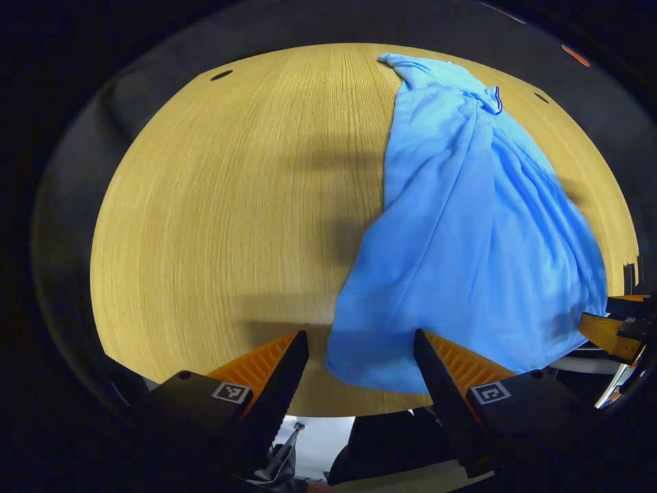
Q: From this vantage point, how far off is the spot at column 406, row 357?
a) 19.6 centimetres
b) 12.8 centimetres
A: b
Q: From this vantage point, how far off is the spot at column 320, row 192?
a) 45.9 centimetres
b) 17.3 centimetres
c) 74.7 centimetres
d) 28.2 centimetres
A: b
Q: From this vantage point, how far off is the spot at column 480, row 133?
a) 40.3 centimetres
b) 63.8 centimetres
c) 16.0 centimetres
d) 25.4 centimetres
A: c
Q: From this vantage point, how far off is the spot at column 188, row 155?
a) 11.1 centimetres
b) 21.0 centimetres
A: b
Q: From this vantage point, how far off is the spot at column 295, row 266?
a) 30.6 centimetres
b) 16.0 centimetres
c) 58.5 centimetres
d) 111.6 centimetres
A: b
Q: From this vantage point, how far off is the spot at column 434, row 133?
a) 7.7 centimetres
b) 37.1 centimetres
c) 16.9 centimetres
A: c
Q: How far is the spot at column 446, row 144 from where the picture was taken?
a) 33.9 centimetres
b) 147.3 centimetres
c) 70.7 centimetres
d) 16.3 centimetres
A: d
